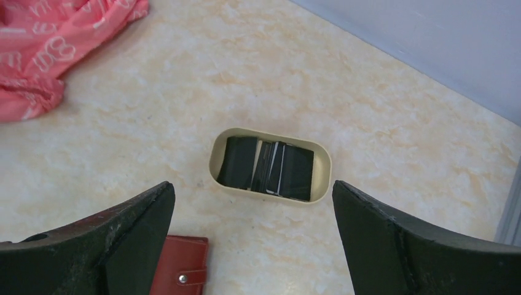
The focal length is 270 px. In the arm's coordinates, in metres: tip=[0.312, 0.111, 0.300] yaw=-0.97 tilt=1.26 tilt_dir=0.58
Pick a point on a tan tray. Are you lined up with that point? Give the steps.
Tan tray: at (321, 178)
Going straight down, the gripper lands at: (243, 232)
Error right in the picture: about 0.126 m
Error up in the picture: about 0.086 m
Picture right, in the arm's axes = (cos(yaw), sin(yaw)) = (cos(-0.97), sin(-0.97)) = (0.565, -0.825)
Picture up, in the arm's axes = (-sin(yaw), cos(yaw)) = (0.825, 0.565)
Move = error right * picture right + error up * picture up = 0.126 * (0.565, -0.825) + 0.086 * (0.825, 0.565) = (0.142, -0.055) m
Goal = tip + move = (0.312, 0.111) + (0.142, -0.055) = (0.454, 0.056) m
Length of the move = sqrt(0.142^2 + (-0.055)^2) = 0.152 m
Lined up (within 0.02 m)? 0.152 >= 0.02, so no
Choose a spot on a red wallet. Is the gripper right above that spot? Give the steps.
Red wallet: at (179, 278)
Going straight down, the gripper lands at: (243, 232)
Error right in the picture: about -0.087 m
Error up in the picture: about -0.063 m
Picture right, in the arm's axes = (cos(yaw), sin(yaw)) = (cos(-0.97), sin(-0.97)) = (0.565, -0.825)
Picture up, in the arm's axes = (-sin(yaw), cos(yaw)) = (0.825, 0.565)
Move = error right * picture right + error up * picture up = -0.087 * (0.565, -0.825) + (-0.063) * (0.825, 0.565) = (-0.101, 0.036) m
Goal = tip + move = (0.312, 0.111) + (-0.101, 0.036) = (0.211, 0.147) m
Length of the move = sqrt((-0.101)^2 + 0.036^2) = 0.107 m
Lined up (within 0.02 m)? 0.107 >= 0.02, so no
